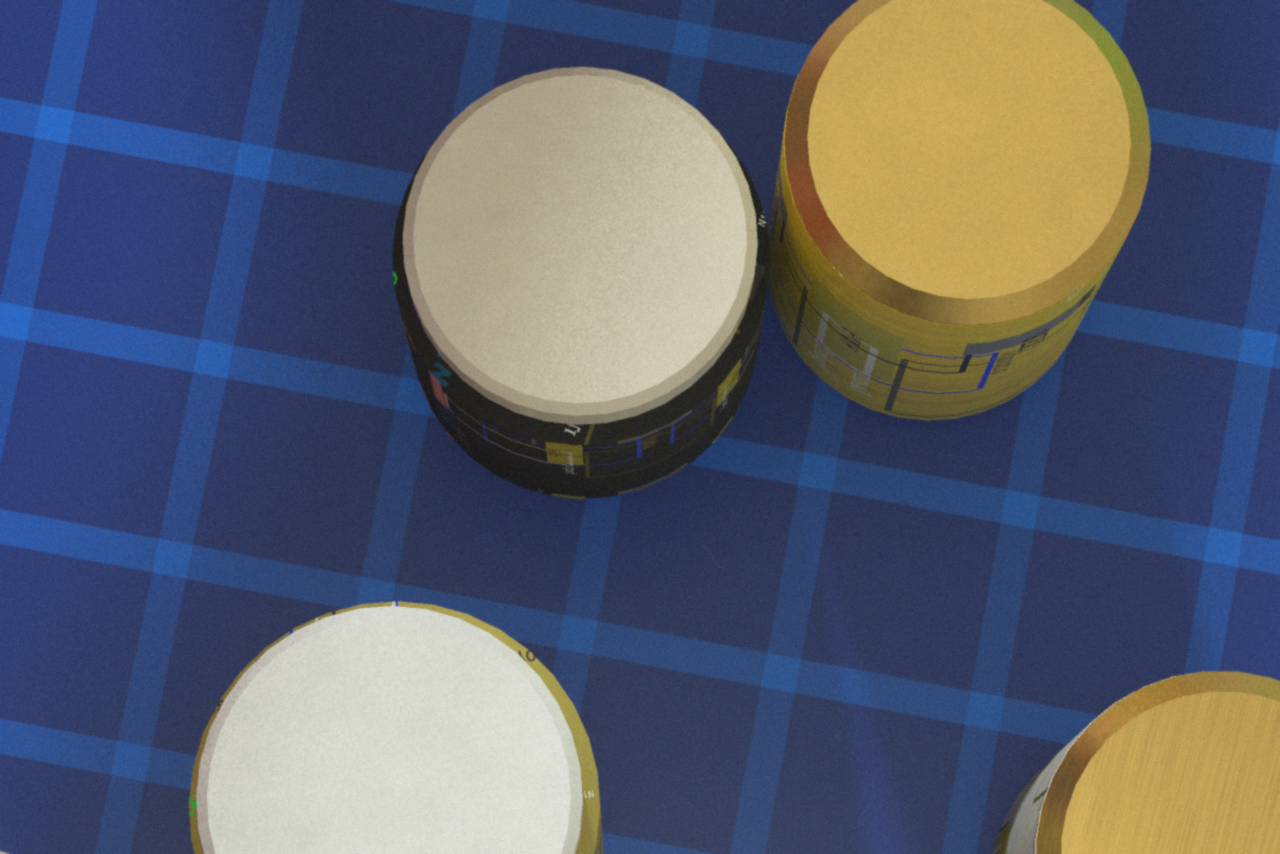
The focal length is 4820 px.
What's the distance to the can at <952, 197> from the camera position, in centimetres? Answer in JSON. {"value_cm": 86.3}
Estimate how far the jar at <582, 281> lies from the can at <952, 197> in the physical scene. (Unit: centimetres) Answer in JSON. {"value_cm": 7.1}
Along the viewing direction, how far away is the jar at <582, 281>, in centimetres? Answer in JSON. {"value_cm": 88.3}
